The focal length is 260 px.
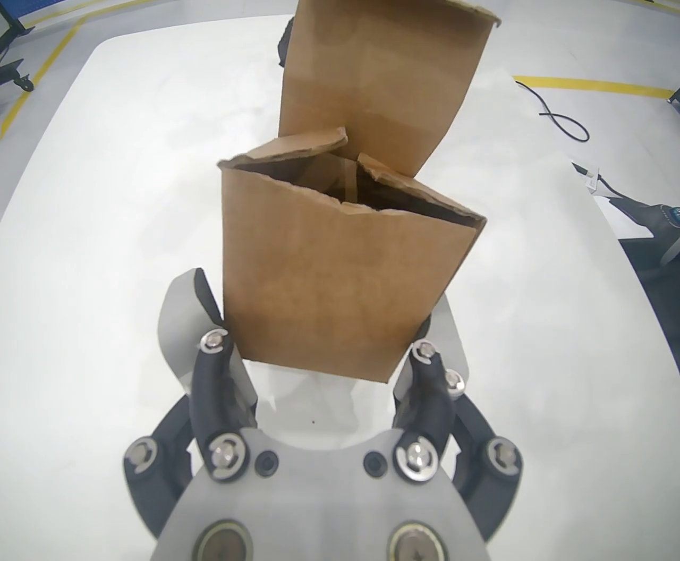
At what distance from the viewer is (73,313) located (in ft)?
0.612

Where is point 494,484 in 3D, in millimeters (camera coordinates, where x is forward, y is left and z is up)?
(65, -46, -55)

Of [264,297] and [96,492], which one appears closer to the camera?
[264,297]

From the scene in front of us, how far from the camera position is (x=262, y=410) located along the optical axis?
0.161 meters

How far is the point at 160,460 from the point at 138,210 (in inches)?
9.01

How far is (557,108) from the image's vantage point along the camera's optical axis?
1155mm

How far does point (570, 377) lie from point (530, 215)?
0.142 metres

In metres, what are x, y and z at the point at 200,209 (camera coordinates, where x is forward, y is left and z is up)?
(0.224, 0.112, 0.068)

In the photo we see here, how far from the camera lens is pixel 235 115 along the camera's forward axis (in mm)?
271

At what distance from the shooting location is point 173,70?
310mm

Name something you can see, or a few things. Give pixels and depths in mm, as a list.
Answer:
- carton [345, 254]: 87 mm

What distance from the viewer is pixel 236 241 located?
8.5 cm

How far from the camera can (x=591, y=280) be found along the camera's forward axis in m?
0.200

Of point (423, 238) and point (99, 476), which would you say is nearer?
point (423, 238)

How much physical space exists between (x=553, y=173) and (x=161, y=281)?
384 millimetres

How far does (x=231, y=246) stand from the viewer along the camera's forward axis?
3.40 inches

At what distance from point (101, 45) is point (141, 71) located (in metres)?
0.145

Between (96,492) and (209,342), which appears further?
(96,492)
